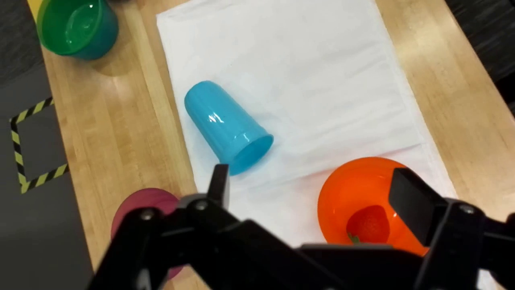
How far is the white cloth at 305,60 from where the picture was taken?
(A) 72 cm (B) 23 cm (C) 41 cm
=> C
How far is the red strawberry at 368,225 from where the picture was taken?
(A) 55 cm (B) 34 cm
=> B
How far is the light-blue plastic tumbler at 225,125 from where the picture was taken?
(A) 36 cm (B) 25 cm
=> A
How far is the orange bowl at 356,187 from where the picture was taken?
(A) 35 cm (B) 17 cm
=> A
Jaw opening for the light-blue plastic tumbler at 225,125?
(A) 23 cm (B) 6 cm (C) 12 cm
=> B
